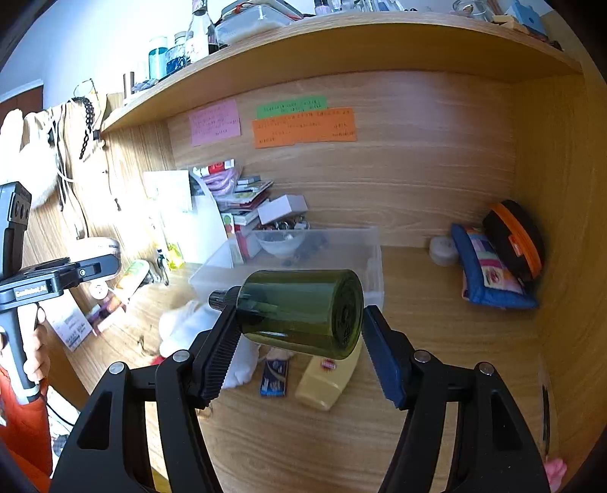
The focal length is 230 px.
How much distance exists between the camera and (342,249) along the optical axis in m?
0.395

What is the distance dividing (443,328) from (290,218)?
0.335 metres

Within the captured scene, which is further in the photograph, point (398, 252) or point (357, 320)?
point (398, 252)

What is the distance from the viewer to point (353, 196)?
1.441 feet

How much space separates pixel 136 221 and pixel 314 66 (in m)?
0.493

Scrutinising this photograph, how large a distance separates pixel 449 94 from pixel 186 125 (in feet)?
1.889

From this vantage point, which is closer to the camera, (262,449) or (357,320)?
(357,320)

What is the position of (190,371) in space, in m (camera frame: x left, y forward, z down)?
(0.037, 0.067, 0.041)

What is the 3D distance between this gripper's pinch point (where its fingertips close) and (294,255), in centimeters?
30.6

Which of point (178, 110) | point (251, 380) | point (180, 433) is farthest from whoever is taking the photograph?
point (178, 110)

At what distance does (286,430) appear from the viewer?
18.2cm

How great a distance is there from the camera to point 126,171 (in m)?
0.407

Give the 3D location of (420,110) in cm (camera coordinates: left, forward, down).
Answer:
(-20.6, 31.0, -24.3)

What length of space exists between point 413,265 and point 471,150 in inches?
9.54

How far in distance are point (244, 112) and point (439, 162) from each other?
1.301ft

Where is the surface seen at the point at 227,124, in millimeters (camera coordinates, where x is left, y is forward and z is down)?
(158, 445, -280)

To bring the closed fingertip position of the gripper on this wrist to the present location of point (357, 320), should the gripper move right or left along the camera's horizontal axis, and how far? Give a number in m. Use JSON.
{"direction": "right", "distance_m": 0.027}

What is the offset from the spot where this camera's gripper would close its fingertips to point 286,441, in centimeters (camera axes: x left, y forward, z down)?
(1.4, 4.1, 14.5)

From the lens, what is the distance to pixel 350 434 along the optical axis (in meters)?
0.171

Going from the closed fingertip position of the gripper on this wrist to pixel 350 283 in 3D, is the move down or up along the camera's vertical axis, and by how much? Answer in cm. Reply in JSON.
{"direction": "up", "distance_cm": 2.2}

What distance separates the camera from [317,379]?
0.685 ft

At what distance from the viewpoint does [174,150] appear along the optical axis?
1.716 ft

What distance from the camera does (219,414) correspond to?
0.653 feet

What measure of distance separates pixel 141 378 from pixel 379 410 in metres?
0.218

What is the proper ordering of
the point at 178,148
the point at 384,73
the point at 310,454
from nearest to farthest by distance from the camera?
the point at 310,454
the point at 384,73
the point at 178,148

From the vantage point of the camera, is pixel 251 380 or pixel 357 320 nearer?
pixel 357 320

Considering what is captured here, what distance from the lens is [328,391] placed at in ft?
0.650
